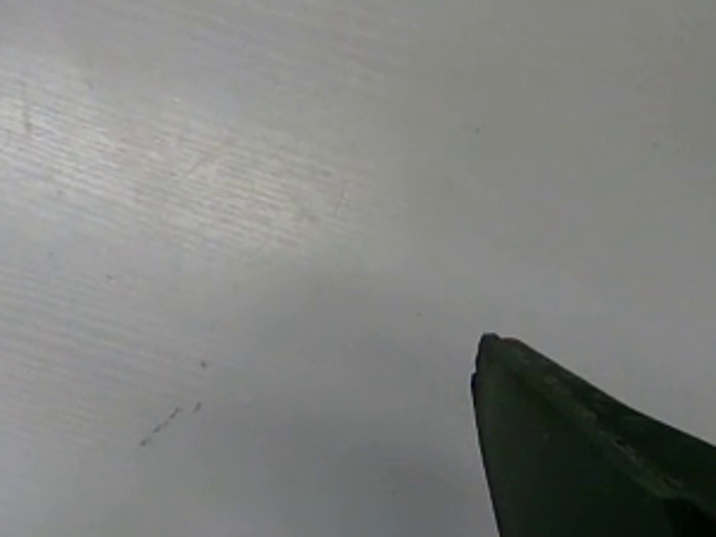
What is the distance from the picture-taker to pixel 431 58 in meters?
0.349

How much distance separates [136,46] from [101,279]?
0.088m

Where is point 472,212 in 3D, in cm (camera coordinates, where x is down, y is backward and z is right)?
(-2.1, -35.0, 4.1)

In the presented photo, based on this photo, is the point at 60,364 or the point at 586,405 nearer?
the point at 586,405

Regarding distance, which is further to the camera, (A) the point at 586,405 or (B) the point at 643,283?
(B) the point at 643,283

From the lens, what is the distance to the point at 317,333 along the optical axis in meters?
0.346

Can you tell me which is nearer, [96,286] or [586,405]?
[586,405]

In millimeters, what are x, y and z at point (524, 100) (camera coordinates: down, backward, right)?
(-62, -351, 60)

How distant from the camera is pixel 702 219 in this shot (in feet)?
1.164

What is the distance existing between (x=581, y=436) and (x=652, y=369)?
263mm

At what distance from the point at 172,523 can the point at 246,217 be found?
4.60 inches

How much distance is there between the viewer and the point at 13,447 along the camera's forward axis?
1.113 feet

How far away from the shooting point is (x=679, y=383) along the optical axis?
1.161 feet

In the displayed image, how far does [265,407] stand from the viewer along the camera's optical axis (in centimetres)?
34.5

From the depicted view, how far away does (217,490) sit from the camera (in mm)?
344

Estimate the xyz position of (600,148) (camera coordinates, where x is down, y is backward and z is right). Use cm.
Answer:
(-4.4, -35.3, 8.8)

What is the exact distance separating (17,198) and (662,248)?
239 mm

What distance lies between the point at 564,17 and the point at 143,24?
15.6cm

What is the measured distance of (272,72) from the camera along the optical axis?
0.345 meters

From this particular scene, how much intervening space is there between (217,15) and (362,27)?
5.4 cm

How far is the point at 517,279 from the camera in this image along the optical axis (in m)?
0.351
